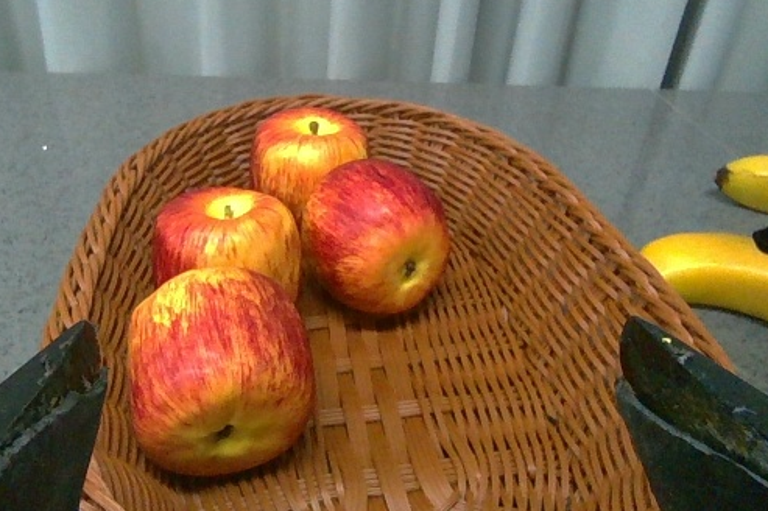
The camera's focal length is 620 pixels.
How far is the apples at <376, 232> displaced sideways from the gripper fingers? Reply in plain English. Measured left/right from the fingertips, the apples at <376, 232> sits 0.029 m right.
Is the basket at <528, 284> less than 0.1 m from where the fingers end? Reply YES or NO. NO.
After going 0.3 m forward, am I still short of the apples at <376, 232>? Reply YES or NO. NO.
